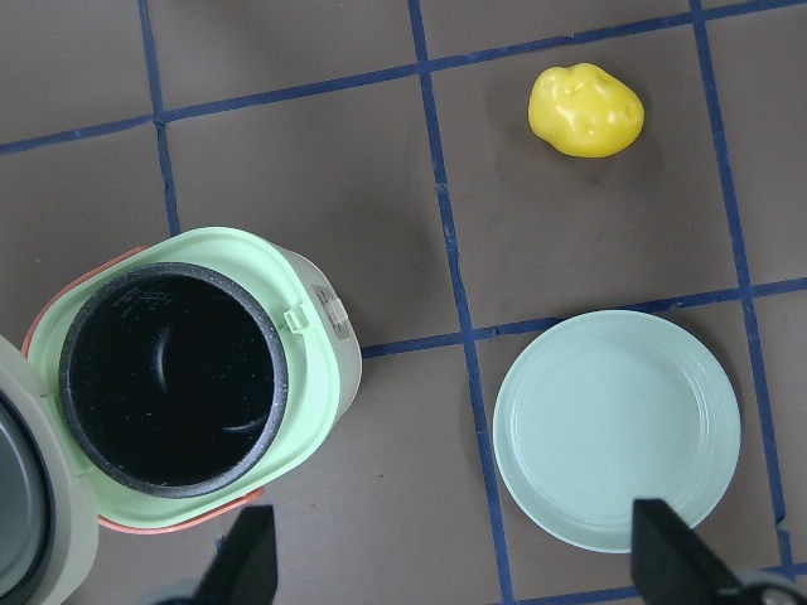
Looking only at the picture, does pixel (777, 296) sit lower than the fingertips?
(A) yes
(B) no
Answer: (B)
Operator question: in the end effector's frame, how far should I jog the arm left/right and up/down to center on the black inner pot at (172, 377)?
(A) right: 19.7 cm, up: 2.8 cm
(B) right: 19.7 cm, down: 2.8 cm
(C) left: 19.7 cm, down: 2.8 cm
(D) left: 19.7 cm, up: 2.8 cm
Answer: (C)
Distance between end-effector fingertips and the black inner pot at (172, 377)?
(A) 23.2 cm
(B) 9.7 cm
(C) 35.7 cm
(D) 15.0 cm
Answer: (C)
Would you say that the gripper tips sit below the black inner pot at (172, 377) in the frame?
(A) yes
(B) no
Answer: (A)
